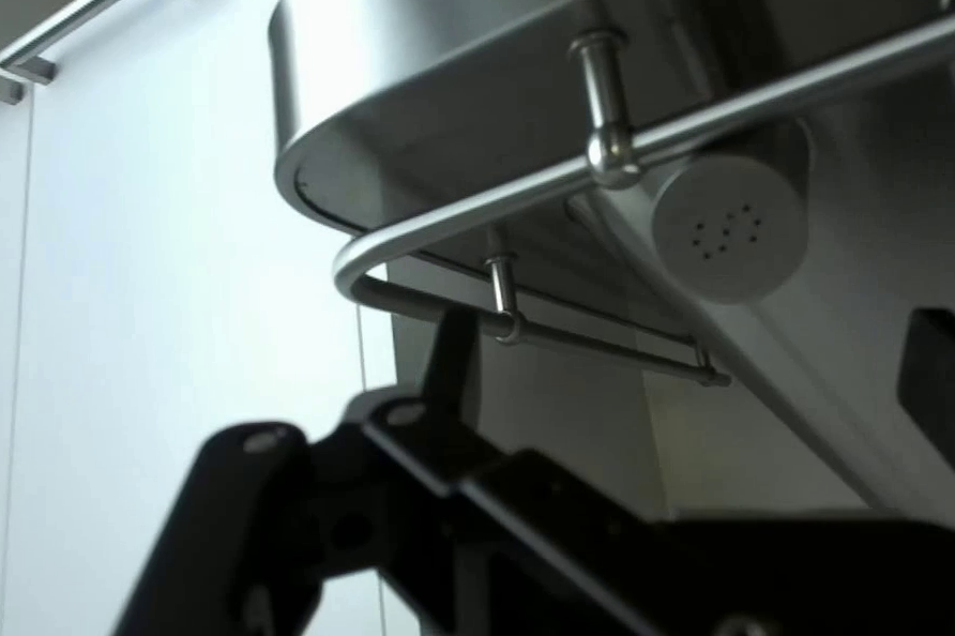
- Tell me the width of the salt shaker seen at (729, 233) in the real world. In cm, please.
- 3.7 centimeters
- For the log: distance between the salt shaker seen at (729, 233) and the rail seen at (919, 46) in cm?
- 5.7 centimeters
